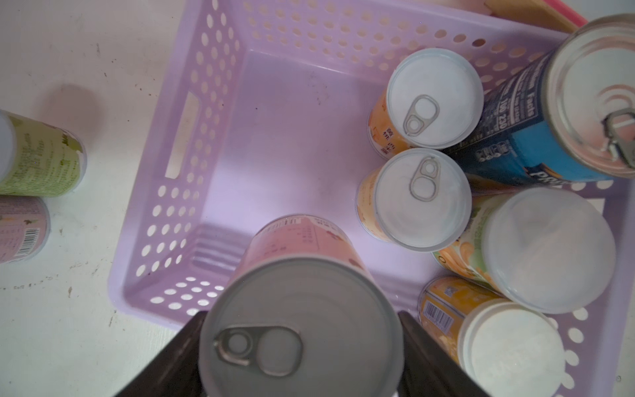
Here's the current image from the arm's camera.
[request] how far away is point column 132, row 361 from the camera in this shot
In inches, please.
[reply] 9.4 in.
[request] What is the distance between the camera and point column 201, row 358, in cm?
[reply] 7.4 cm.
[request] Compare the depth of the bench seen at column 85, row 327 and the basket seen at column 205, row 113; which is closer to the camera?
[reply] The basket.
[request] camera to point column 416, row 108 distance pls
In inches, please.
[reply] 7.1 in.
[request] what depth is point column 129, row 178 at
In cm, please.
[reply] 25.0 cm.
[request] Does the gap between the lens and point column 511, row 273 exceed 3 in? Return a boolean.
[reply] True
